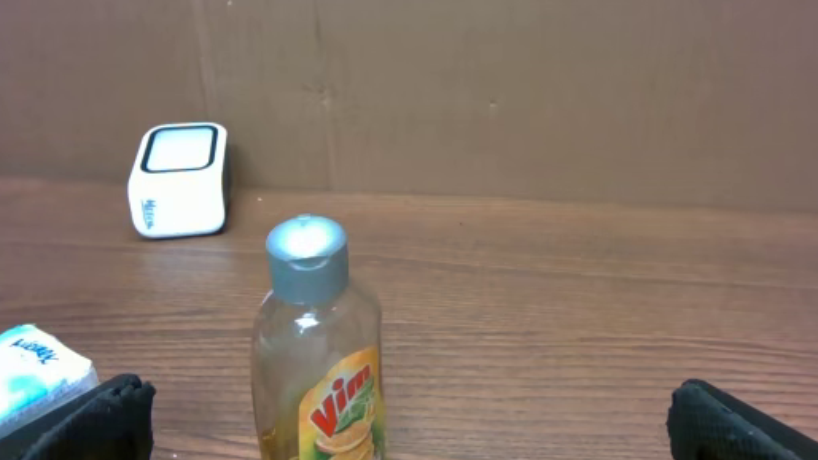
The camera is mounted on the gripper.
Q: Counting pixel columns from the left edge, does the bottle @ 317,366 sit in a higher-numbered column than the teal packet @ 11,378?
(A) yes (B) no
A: A
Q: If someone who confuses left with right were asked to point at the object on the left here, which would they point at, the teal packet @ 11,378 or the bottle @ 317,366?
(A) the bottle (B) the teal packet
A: A
